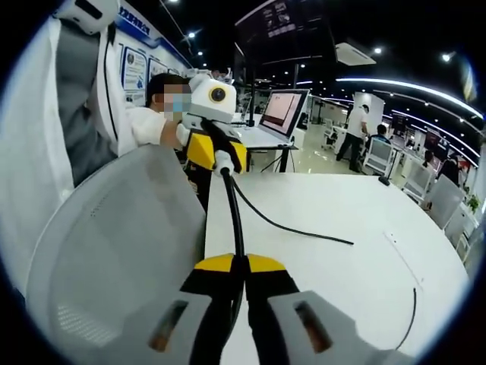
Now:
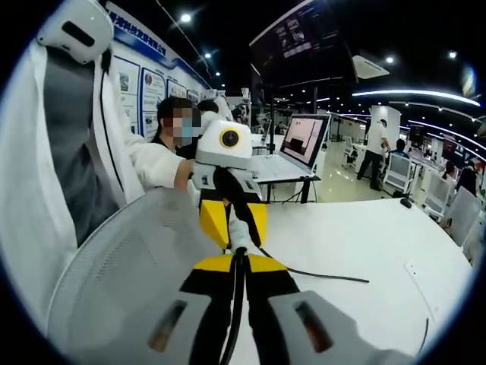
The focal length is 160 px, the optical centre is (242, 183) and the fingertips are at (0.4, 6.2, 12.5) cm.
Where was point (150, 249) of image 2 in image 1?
[139, 197]
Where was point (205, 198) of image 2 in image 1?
[195, 133]
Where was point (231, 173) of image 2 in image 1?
[215, 125]
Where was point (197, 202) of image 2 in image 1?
[186, 139]
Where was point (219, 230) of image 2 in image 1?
[207, 152]
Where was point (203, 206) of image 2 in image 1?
[192, 138]
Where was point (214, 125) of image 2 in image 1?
[204, 83]
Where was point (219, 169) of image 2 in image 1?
[205, 120]
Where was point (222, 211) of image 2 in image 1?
[209, 142]
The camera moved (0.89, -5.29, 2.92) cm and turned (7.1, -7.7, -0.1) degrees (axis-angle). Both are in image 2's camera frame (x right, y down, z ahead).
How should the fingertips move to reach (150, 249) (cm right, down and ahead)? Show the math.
Match in image 1: (139, 197)
Lens distortion: too large to triangulate
Estimated depth: about 21.8 cm
Right of the camera: about -15.3 cm
Down from the camera: about 10.9 cm
From the fingertips = (right, down, depth) - fingertips = (-15.3, 10.9, 21.8) - (0.4, 6.2, 12.5) = (-15.7, 4.7, 9.3) cm
Between the fingers? no
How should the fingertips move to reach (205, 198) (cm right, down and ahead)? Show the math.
Match in image 1: (195, 133)
Lens distortion: too large to triangulate
Estimated depth: about 16.4 cm
Right of the camera = (x - centre x) * depth / focal length = (205 - 242) * 16.4 / 160 = -3.8 cm
Down from the camera = (y - centre y) * depth / focal length = (198 - 183) * 16.4 / 160 = 1.5 cm
From the fingertips = (right, down, depth) - fingertips = (-3.8, 1.5, 16.4) - (0.4, 6.2, 12.5) = (-4.2, -4.7, 3.9) cm
Between the fingers? no
